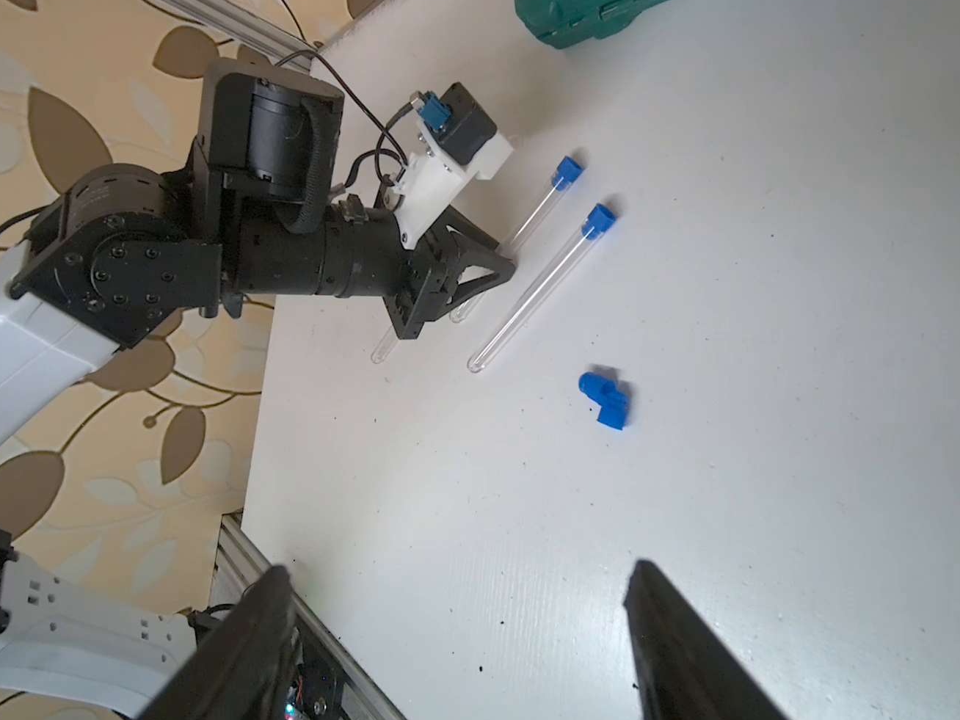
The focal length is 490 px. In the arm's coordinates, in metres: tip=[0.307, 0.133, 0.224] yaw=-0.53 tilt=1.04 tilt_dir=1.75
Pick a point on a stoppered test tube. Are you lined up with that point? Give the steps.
Stoppered test tube: at (566, 174)
Spot straight below the gripper: (788, 510)
Error right in the picture ~ -0.106 m
Error up in the picture ~ 0.207 m
Picture right, in the arm's axes = (cos(yaw), sin(yaw)) = (cos(-0.53), sin(-0.53)) = (0.863, -0.506)
Picture up, in the arm's axes = (-sin(yaw), cos(yaw)) = (0.506, 0.863)
Move = error right * picture right + error up * picture up = -0.106 * (0.863, -0.506) + 0.207 * (0.506, 0.863) = (0.013, 0.232) m
New position = tip + move = (0.307, 0.133) + (0.013, 0.232) = (0.320, 0.365) m
Length of the move = sqrt(0.013**2 + 0.232**2) = 0.232 m
Lined up (within 0.02 m)? 0.232 >= 0.02, so no
